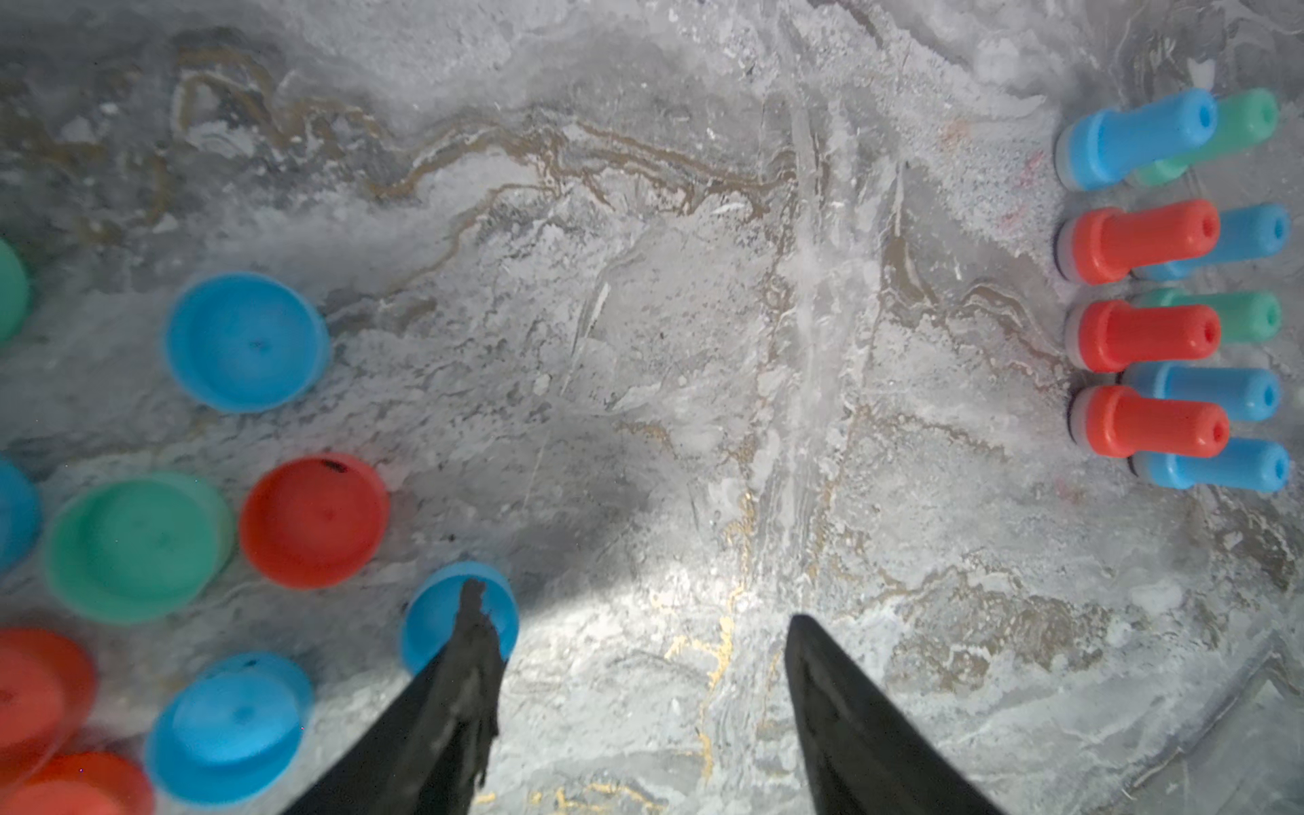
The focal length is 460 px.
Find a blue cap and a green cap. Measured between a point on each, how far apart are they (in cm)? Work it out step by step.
Blue cap: pixel (246, 343), depth ≈ 9.4 cm
Green cap: pixel (138, 546), depth ≈ 9.1 cm
Offset across the image ≈ 4.2 cm
Depth offset = 9.4 - 9.1 = 0.3 cm
Distance = √(offset across the image² + depth offset²) = √(4.2² + 0.3²) = 4.2 cm
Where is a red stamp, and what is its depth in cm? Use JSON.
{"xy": [1144, 331], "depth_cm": 16.1}
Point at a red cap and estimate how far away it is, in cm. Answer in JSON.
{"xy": [314, 521], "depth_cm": 10.1}
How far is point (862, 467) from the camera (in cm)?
14.9
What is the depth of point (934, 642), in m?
0.162
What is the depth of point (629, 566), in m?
0.126
